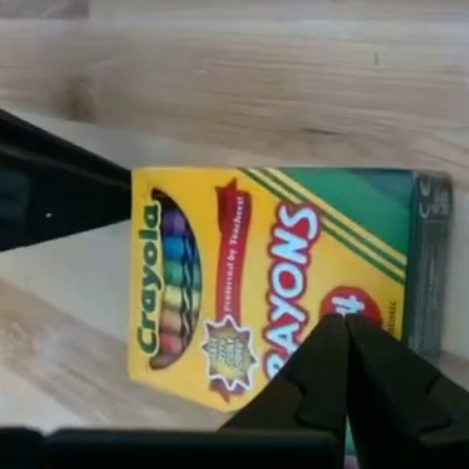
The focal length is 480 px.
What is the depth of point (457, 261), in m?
0.13
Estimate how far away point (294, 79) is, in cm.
15.4
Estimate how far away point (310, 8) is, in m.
0.15
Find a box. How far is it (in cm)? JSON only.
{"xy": [273, 247], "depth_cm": 12.7}
